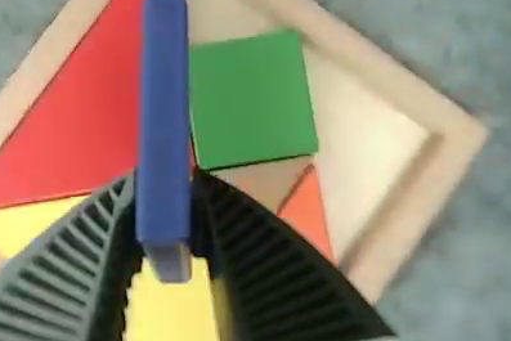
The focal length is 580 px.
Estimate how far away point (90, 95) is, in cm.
16.8
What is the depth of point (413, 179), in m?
0.17
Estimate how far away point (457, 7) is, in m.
0.18
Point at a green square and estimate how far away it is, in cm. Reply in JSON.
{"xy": [249, 99], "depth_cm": 16.8}
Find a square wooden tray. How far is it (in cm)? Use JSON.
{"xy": [447, 142], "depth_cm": 16.8}
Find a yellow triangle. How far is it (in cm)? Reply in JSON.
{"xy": [169, 321], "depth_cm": 16.3}
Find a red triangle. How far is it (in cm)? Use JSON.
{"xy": [79, 115], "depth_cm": 16.7}
